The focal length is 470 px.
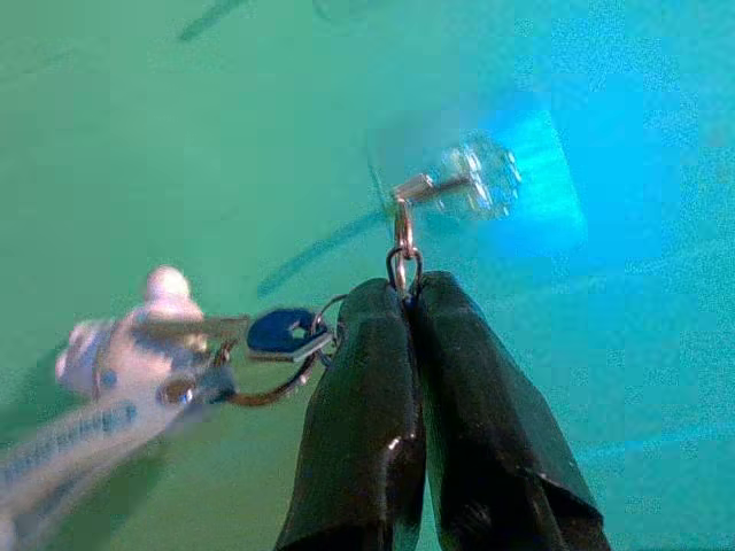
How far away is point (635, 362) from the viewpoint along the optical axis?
0.129m

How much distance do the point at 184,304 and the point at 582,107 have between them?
13.3cm

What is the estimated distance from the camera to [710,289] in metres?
0.127

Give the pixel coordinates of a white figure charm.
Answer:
[116, 357]

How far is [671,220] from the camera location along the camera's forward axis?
0.130m

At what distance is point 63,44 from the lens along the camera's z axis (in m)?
0.175

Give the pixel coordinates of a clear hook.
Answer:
(458,184)

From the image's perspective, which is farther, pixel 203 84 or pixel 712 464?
pixel 203 84

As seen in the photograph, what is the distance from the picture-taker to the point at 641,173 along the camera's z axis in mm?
133

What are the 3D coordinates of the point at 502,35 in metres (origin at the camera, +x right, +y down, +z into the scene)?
(0.041, -0.071, 0.143)

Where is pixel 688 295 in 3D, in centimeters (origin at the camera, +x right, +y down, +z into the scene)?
(8.7, 0.7, 12.8)

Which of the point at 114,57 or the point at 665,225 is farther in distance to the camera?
the point at 114,57

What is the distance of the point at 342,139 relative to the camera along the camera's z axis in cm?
15.0

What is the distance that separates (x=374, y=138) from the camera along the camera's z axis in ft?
0.485

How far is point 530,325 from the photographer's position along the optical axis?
133 millimetres

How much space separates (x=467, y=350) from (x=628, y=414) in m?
0.086

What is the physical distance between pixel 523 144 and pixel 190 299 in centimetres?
11.3

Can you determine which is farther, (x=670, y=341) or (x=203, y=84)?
(x=203, y=84)
